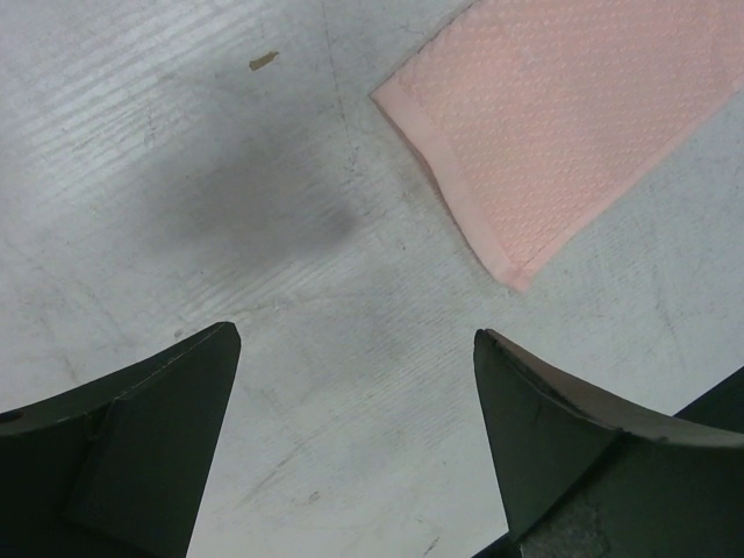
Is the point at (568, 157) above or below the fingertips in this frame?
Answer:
above
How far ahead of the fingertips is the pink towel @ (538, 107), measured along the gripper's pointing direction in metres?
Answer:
0.124 meters
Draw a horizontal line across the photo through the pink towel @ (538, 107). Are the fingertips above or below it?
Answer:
below
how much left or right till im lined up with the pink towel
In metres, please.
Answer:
right by 0.085 meters
